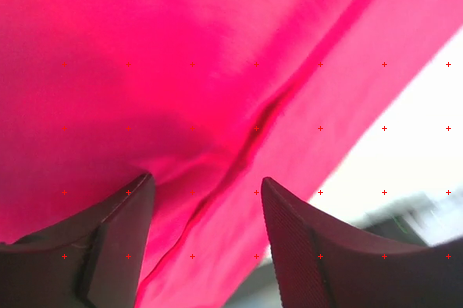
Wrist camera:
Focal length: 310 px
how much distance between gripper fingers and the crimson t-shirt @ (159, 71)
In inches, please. 2.4 inches
